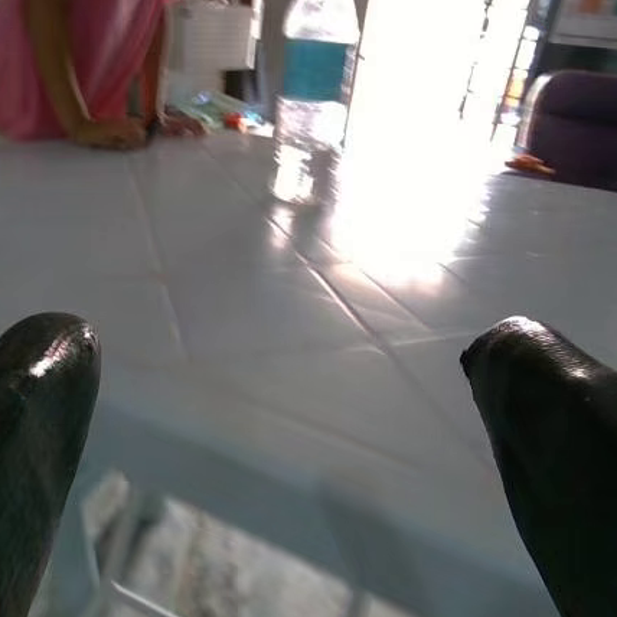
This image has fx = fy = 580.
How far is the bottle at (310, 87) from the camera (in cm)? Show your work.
Actual span ≈ 6.5 cm
Endpoints: (284, 85), (349, 91)
Span in pixels = √((349 - 284)² + (91 - 85)²) = 65 px
Distance from the camera = focal length · actual span / span in pixels = 580 · 6.5 / 65 = 58.0 cm
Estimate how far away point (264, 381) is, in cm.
25.6
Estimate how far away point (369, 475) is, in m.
0.203
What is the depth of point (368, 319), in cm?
32.2
